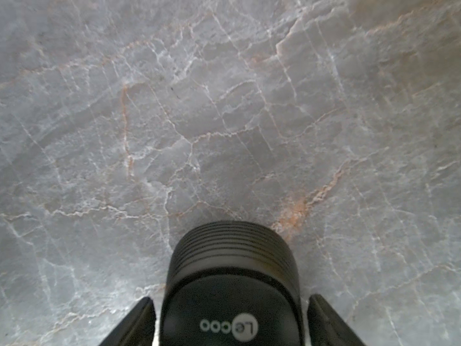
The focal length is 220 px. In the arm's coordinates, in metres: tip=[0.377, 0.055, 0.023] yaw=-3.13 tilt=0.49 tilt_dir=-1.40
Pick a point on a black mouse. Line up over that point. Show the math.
Black mouse: pixel (231, 318)
Where the gripper would land: (228, 311)
Gap right in the image ≈ 0.003 m
Gap up in the image ≈ 0.007 m (as if seen from straight overhead; perspective puts the point's pixel below the landing spot)
Image right, in the arm's axes = (cos(yaw), sin(yaw)) = (cos(-3.13), sin(-3.13)) = (-1.000, -0.012)
Image up, in the arm's axes = (-sin(yaw), cos(yaw)) = (0.012, -1.000)
Move = gap right × image right + gap up × image up = 0.003 × (-1.000, -0.012) + 0.007 × (0.012, -1.000) = (-0.003, -0.007) m
Goal = tip + move = (0.377, 0.055) + (-0.003, -0.007) = (0.374, 0.048) m
Distance to move = √((-0.003)² + (-0.007)²) = 0.008 m
Lined up before the move (within 0.02 m)? 0.008 < 0.02, so yes
